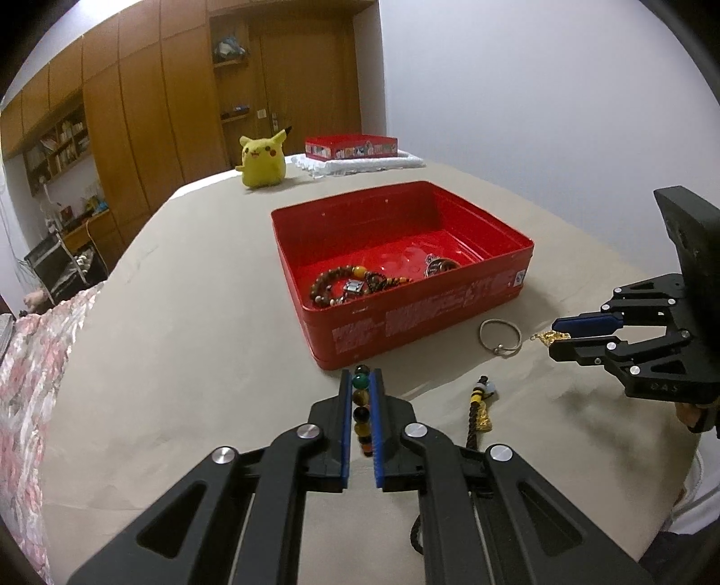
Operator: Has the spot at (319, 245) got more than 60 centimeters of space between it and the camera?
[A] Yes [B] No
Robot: [B] No
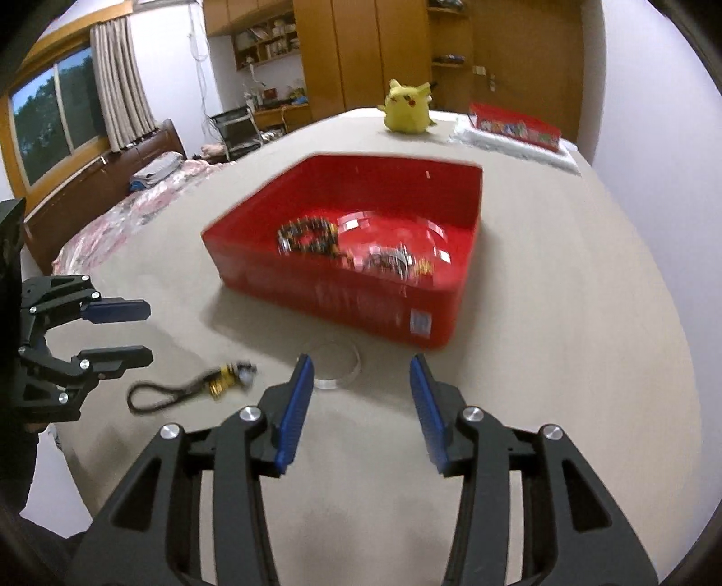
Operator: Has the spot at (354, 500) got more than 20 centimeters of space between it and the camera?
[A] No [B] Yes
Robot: [A] No
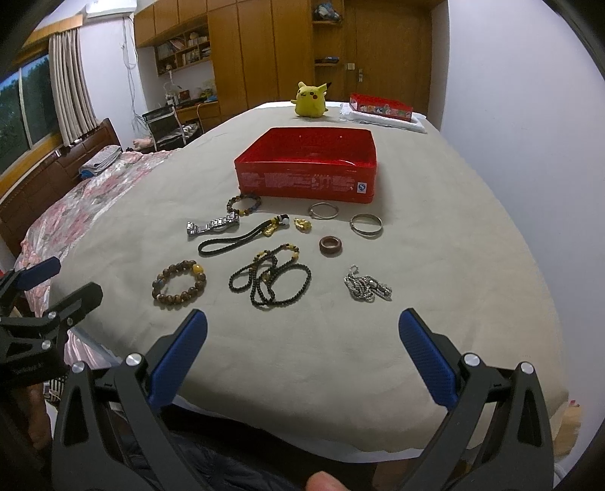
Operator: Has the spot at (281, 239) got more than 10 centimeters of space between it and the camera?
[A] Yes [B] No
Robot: [A] Yes
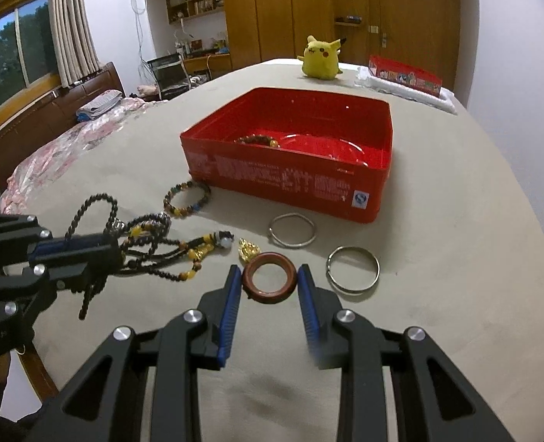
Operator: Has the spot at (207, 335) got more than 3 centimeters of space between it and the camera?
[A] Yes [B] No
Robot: [A] Yes
